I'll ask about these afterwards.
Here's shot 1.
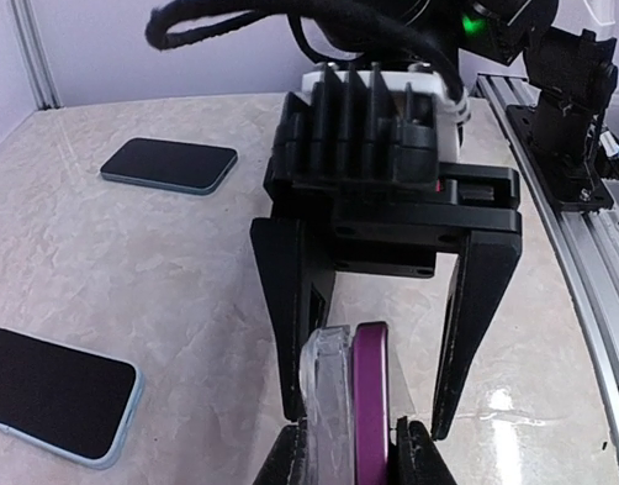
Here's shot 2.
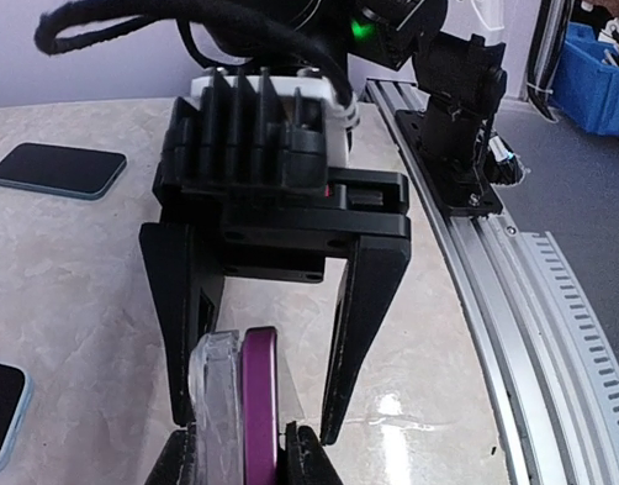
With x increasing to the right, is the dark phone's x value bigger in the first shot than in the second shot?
Yes.
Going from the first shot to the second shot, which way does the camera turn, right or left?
Right.
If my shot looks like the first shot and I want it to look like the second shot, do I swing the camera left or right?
Right.
